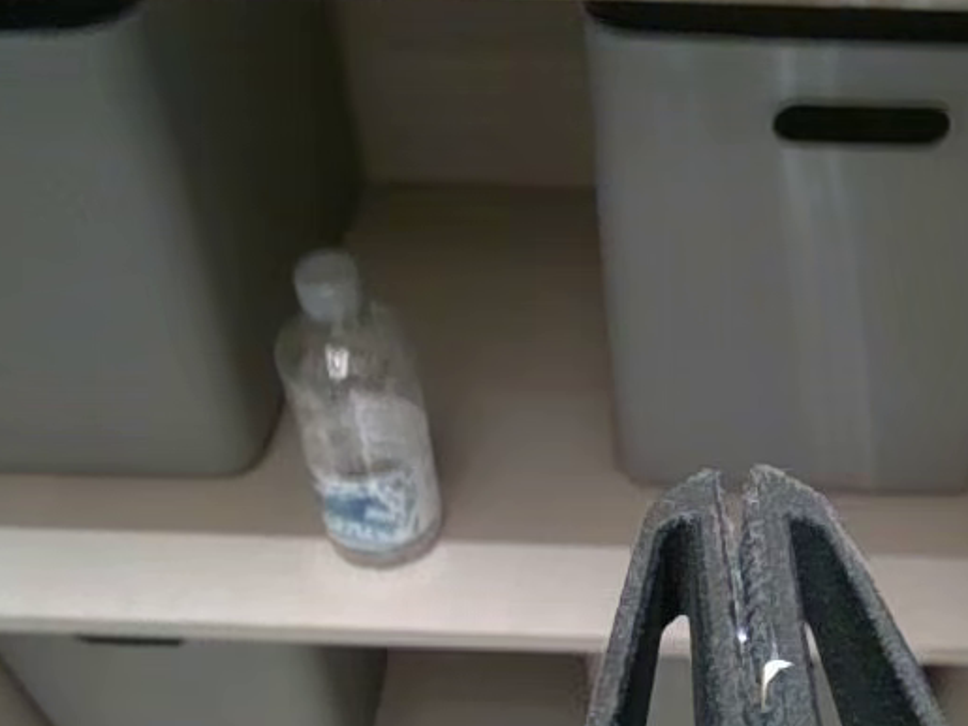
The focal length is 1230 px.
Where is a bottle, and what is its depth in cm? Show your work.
Pixel: (350, 375)
Edge pixels: (298, 425), (419, 389)
Size in pixels = √((419 - 298)² + (425 - 389)²) = 126 px
Physical size ≈ 6.6 cm
Depth = focal length × physical size / size in pixels = 1230 × 6.6 / 126 = 64.4 cm
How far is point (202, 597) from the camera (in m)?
0.717
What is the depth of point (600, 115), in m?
0.573
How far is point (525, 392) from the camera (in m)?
0.837
